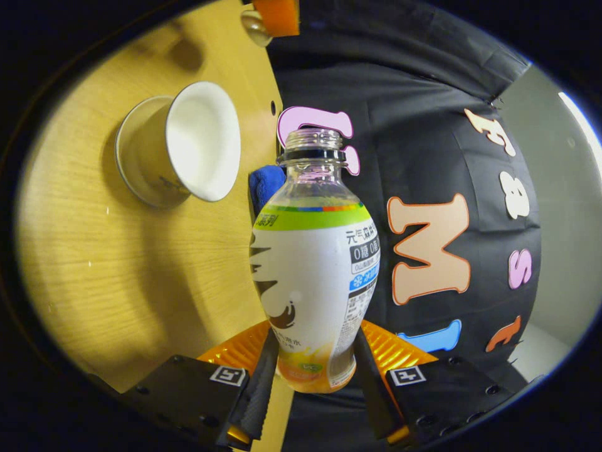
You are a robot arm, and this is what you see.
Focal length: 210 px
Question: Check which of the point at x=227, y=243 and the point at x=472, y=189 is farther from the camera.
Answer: point at x=472, y=189

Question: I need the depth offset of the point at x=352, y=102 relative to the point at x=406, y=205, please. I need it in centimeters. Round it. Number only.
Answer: 15

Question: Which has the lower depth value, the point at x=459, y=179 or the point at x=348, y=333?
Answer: point at x=348, y=333

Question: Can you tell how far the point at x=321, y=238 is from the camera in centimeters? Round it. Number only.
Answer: 7

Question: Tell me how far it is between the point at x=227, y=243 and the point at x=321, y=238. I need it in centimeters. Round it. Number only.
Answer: 26

